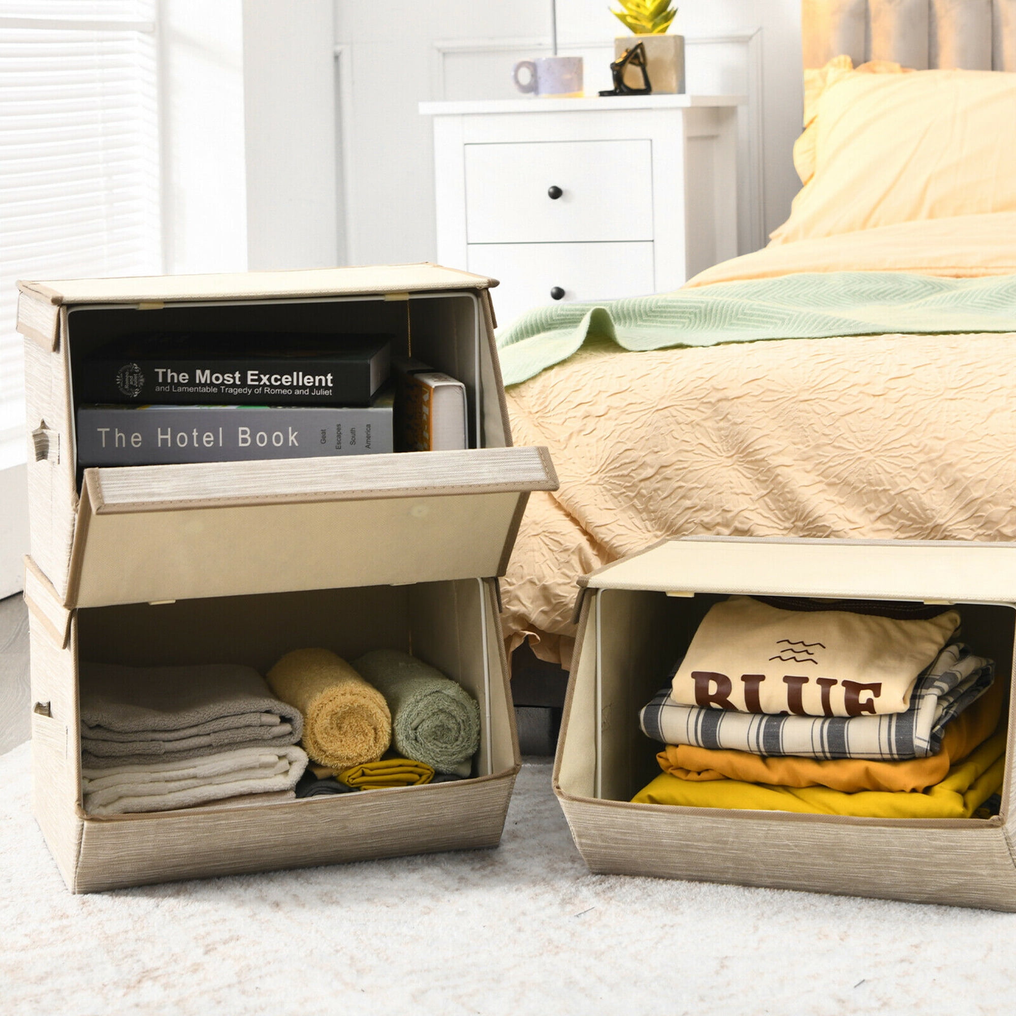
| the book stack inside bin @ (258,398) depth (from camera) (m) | 1.8 |
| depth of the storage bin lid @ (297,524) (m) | 1.7 |
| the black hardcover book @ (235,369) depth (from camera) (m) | 1.8 |
